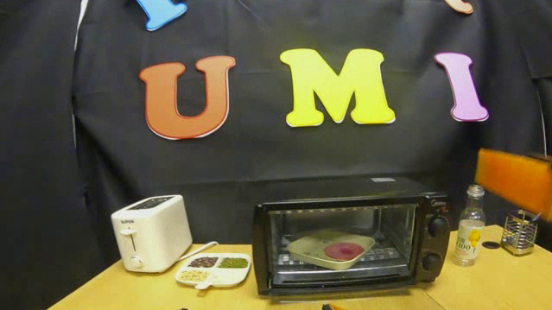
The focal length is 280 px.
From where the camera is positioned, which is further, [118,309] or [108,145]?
[108,145]

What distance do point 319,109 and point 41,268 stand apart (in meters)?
0.977

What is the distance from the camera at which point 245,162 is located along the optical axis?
2.616 ft

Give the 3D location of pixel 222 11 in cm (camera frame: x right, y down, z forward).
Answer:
(-16.9, -56.5, 81.5)

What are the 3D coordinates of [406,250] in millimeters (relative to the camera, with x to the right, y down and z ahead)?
(236, 184, 423)

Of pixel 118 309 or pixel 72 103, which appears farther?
pixel 72 103

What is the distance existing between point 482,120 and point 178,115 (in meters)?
1.012

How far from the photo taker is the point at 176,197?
0.677 meters

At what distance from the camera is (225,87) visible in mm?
809

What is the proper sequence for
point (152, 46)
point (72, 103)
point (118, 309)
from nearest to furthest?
1. point (118, 309)
2. point (72, 103)
3. point (152, 46)

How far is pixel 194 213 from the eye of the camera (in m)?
0.784

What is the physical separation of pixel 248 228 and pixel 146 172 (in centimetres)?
37.2

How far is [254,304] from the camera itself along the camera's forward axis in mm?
401

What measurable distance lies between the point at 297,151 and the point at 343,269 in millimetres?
446

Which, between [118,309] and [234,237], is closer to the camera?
[118,309]

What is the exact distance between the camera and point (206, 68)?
81.0cm

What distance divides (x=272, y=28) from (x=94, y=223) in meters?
0.920

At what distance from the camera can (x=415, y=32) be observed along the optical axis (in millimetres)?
814

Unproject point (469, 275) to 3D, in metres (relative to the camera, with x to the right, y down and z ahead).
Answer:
(0.394, 0.248, 0.399)

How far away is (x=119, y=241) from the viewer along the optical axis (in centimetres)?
49.7

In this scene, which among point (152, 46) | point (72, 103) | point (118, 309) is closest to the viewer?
point (118, 309)

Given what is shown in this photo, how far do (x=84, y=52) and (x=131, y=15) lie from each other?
0.229 m

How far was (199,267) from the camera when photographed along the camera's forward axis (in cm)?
52.7
